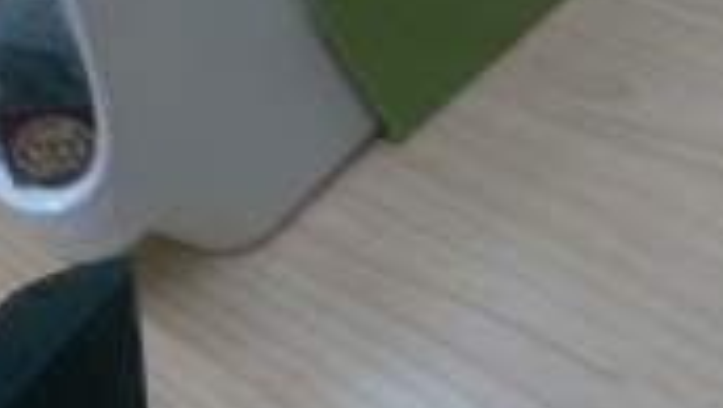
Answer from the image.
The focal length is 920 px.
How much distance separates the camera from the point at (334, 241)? 24.9cm.
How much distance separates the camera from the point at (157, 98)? 18.8cm.
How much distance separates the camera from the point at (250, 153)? 22.3cm.
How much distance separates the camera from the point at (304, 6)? 21.3cm.
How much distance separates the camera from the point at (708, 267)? 23.5cm.
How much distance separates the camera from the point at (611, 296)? 23.1cm.
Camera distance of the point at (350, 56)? 23.0cm.
